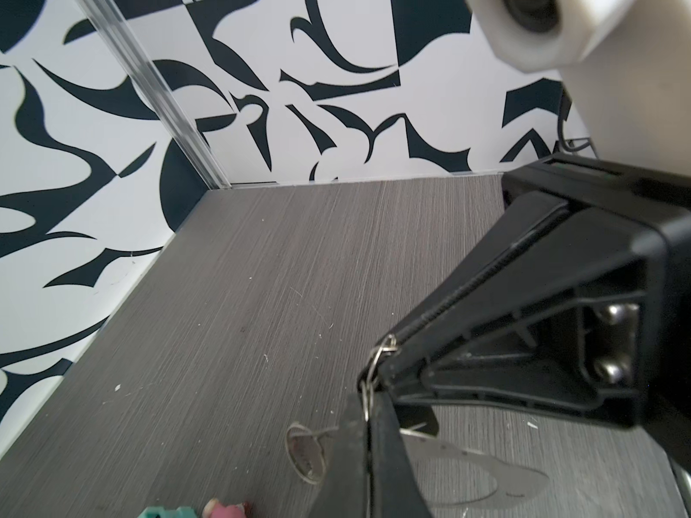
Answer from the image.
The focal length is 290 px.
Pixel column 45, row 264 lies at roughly 467 millimetres from the camera.
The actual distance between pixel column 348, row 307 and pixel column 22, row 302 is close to 464 millimetres.
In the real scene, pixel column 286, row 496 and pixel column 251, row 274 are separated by 288 millimetres, point to point.
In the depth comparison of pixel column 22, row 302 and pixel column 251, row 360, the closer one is pixel column 251, row 360.
